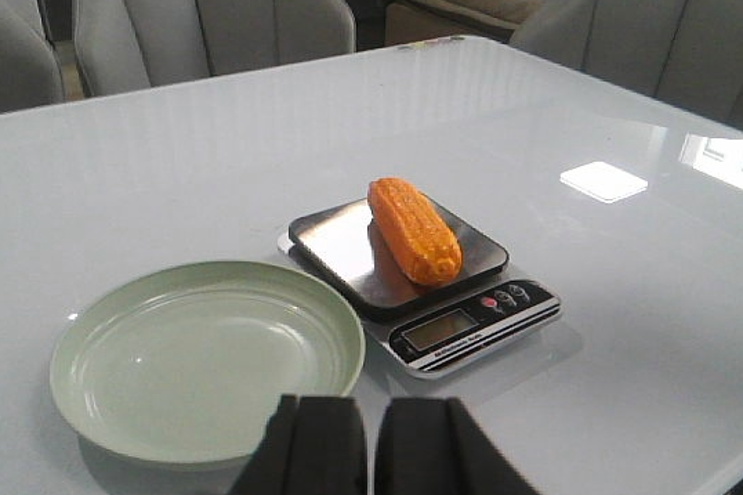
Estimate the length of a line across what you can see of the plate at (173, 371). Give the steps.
Actual size ≈ 19.3 cm
Edge pixels: (58, 409), (355, 315)
Size in pixels = sqrt((355 - 58)^2 + (409 - 315)^2) = 312 px
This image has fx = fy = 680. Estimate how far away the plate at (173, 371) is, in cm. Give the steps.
Depth = focal length * actual size / size in pixels = 680 * 19.3 / 312 = 42.1 cm
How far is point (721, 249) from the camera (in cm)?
62.3
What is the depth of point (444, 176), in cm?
72.1
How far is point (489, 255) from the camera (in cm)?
53.2
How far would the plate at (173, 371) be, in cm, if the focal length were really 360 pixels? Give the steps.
Depth = focal length * actual size / size in pixels = 360 * 19.3 / 312 = 22.3 cm
